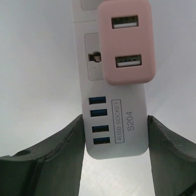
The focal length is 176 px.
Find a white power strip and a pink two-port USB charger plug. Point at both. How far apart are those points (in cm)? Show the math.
White power strip: at (130, 134), depth ≈ 12.8 cm
Pink two-port USB charger plug: at (126, 40), depth ≈ 9.7 cm
Offset across the image ≈ 5.8 cm
Depth offset = 12.8 - 9.7 = 3.1 cm
Total distance = √(offset across the image² + depth offset²) = √(5.8² + 3.1²) = 6.6 cm
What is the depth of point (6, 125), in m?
0.168
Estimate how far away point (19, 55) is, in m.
0.158
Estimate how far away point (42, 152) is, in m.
0.073
